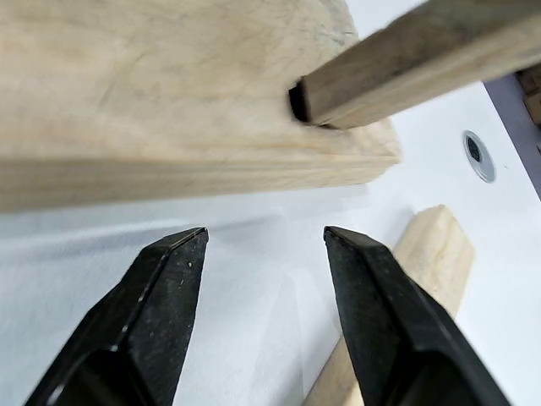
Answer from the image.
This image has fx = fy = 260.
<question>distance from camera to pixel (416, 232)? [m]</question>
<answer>0.17 m</answer>
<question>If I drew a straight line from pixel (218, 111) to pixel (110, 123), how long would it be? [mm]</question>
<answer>33 mm</answer>
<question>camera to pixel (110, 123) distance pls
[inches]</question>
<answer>3 in</answer>
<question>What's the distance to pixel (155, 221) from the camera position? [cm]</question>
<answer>10 cm</answer>
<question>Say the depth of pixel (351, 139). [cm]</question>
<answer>13 cm</answer>
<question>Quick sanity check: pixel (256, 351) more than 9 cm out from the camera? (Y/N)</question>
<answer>Y</answer>
